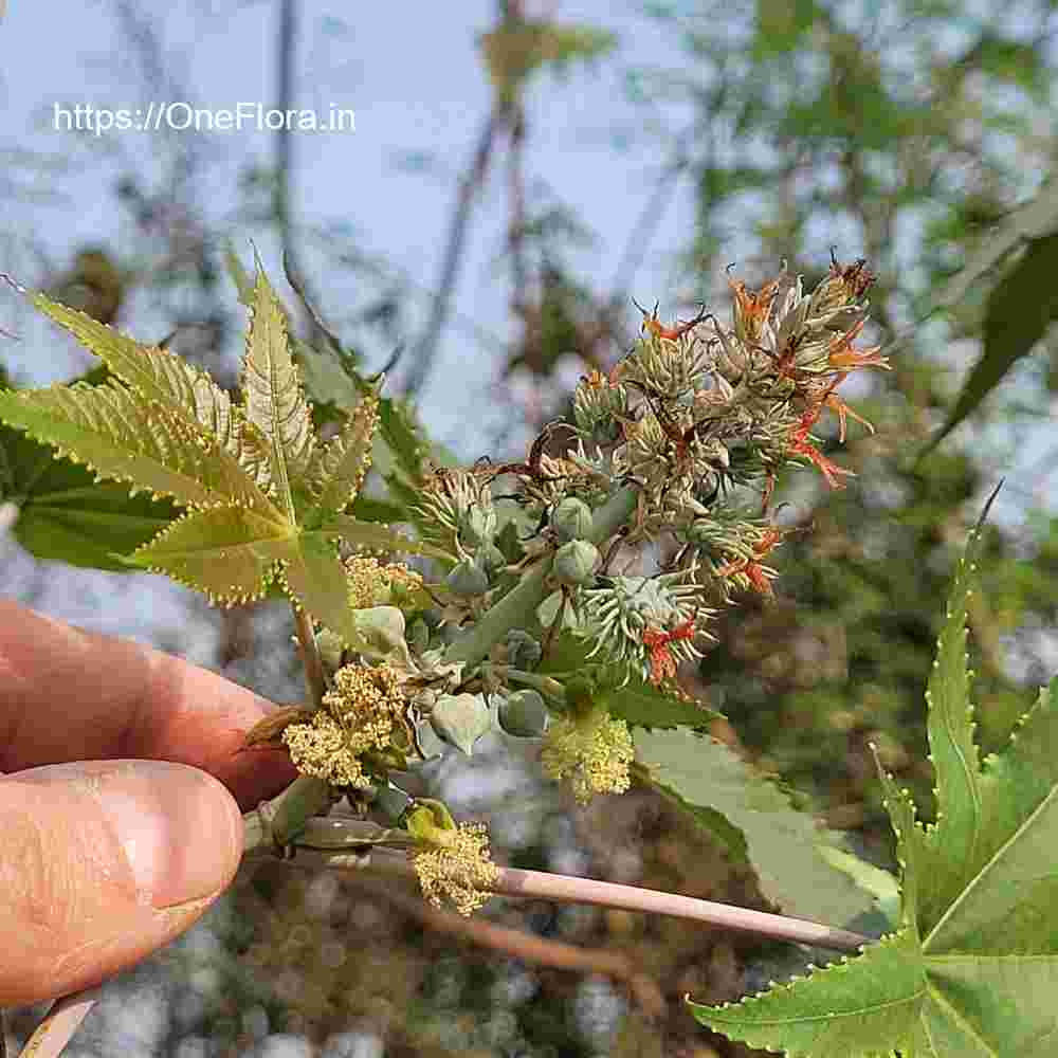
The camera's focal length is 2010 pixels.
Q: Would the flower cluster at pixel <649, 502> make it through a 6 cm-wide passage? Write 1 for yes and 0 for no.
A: 1
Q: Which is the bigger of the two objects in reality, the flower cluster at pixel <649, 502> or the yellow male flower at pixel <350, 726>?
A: The flower cluster
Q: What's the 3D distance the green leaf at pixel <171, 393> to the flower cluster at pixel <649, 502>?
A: 5.2 cm
